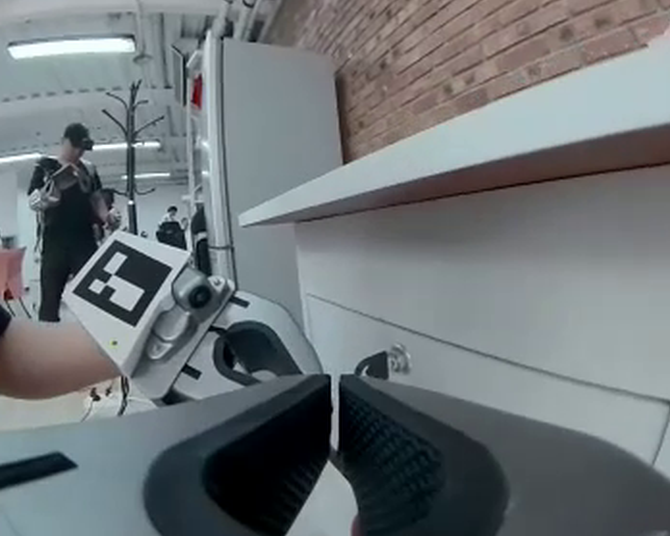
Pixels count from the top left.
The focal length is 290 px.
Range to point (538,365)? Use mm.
Approximately 101 mm.
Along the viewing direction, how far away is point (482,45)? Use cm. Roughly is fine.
It's 59 cm away.
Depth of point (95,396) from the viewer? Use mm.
Around 1140 mm.
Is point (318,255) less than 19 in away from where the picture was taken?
Yep
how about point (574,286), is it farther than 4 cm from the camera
Yep
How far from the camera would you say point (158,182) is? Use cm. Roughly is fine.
459 cm or so.
